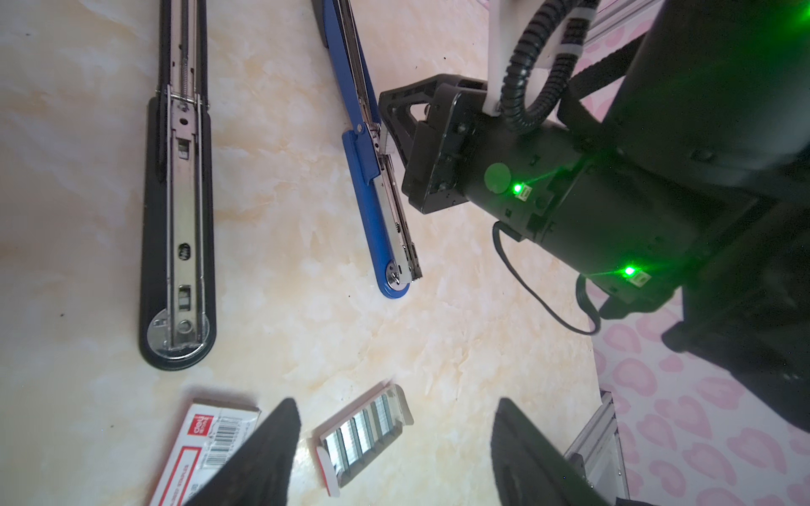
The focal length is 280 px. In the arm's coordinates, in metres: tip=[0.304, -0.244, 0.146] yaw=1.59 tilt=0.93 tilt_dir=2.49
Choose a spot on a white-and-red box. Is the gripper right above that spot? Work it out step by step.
White-and-red box: pixel (215, 431)
Spot straight below the gripper: (264, 364)
Offset right in the image ≈ -0.028 m
Offset up in the image ≈ -0.030 m
Image right, in the arm's axes = (cos(yaw), sin(yaw)) = (cos(1.59), sin(1.59)) = (-0.019, 1.000)
Image up, in the arm's axes = (-sin(yaw), cos(yaw)) = (-1.000, -0.019)
Move = offset right * image right + offset up * image up = -0.028 * (-0.019, 1.000) + (-0.030) * (-1.000, -0.019) = (0.031, -0.027) m
Goal = tip + move = (0.304, -0.244) + (0.031, -0.027) = (0.335, -0.271) m
Length of the move = sqrt(0.031^2 + (-0.027)^2) = 0.041 m
Lined up (within 0.02 m)? 0.041 >= 0.02, so no
